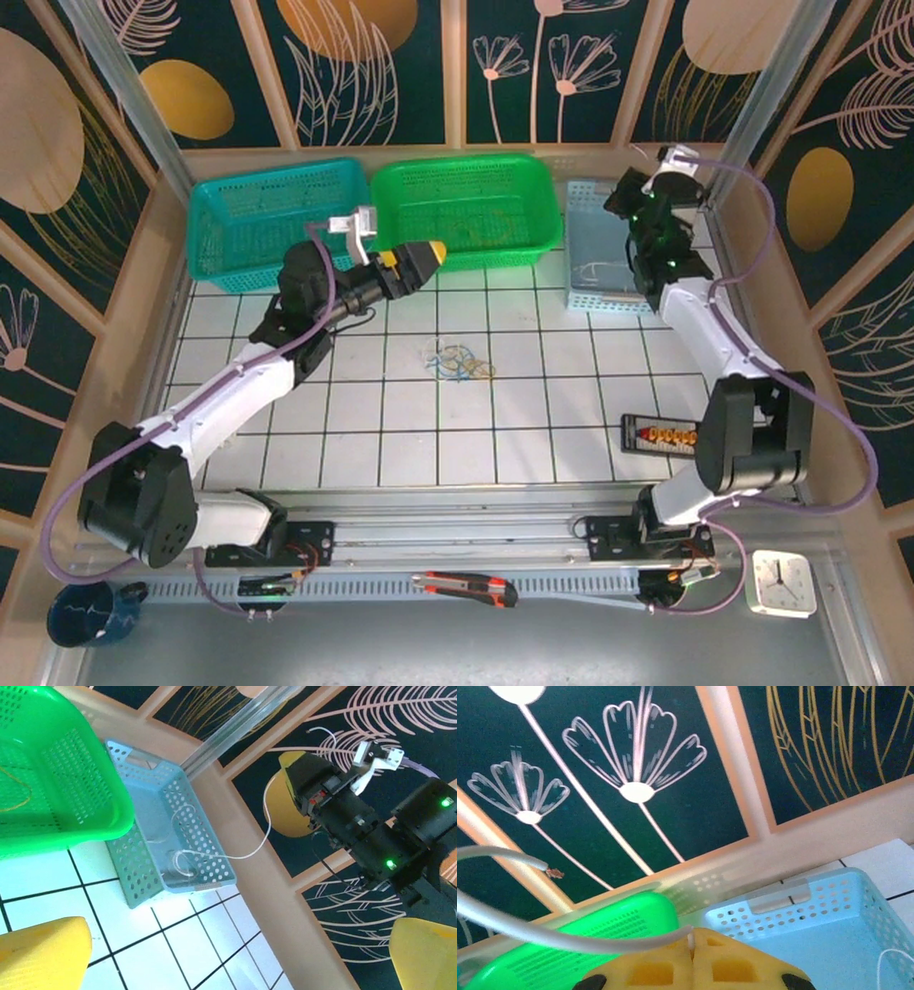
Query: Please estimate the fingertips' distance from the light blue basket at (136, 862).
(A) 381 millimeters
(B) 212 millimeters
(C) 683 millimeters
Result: (A) 381 millimeters
